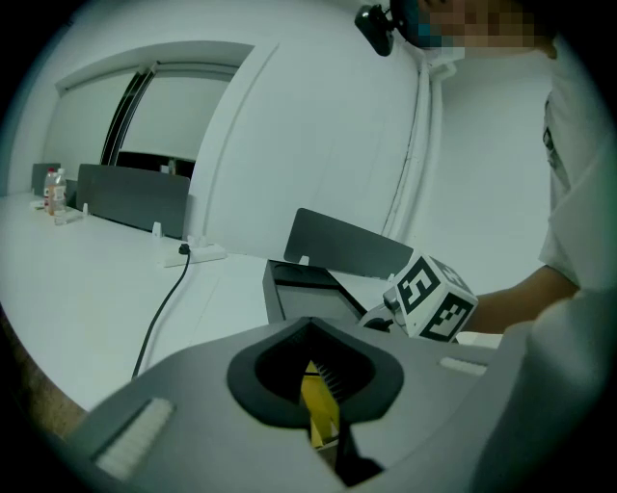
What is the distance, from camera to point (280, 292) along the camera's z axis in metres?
0.31

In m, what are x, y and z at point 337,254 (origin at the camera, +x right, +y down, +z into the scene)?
(0.138, 0.041, 0.686)

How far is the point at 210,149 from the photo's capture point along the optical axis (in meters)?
0.47

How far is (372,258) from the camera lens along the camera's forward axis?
75.3 cm

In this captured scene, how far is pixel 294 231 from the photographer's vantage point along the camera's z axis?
594 millimetres

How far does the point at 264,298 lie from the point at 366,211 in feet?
2.36

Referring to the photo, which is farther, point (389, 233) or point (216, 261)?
point (389, 233)

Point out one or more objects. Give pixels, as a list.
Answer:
- yellow strip (318, 408)

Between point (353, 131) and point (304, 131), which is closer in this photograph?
point (304, 131)

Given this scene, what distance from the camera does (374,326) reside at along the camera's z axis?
0.20m

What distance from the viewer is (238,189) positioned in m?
0.58

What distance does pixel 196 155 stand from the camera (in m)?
0.59

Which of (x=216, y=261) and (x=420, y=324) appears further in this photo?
(x=216, y=261)

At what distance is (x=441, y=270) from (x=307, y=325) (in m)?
0.14

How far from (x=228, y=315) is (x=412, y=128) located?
1406 mm

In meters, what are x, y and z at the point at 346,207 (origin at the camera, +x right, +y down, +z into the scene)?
(0.203, -0.210, 0.759)

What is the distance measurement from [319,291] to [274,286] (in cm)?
13.0

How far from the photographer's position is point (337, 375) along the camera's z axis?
2.60 inches
